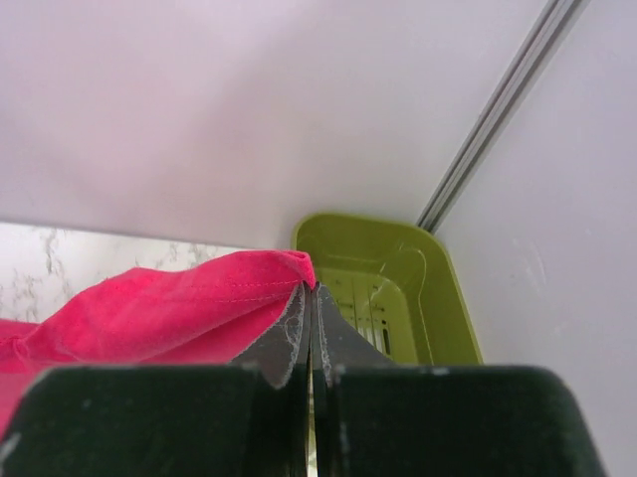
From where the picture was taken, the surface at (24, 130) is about 22.6 inches away.
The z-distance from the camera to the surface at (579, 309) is 15.7 inches.
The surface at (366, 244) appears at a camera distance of 28.6 inches.
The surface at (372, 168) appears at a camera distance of 25.3 inches.
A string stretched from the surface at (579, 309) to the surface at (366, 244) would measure 14.9 inches.
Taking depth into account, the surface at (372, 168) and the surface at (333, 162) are 2.6 inches apart.
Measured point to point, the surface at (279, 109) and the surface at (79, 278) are 17.9 inches apart.
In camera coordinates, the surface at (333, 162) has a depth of 24.9 inches.
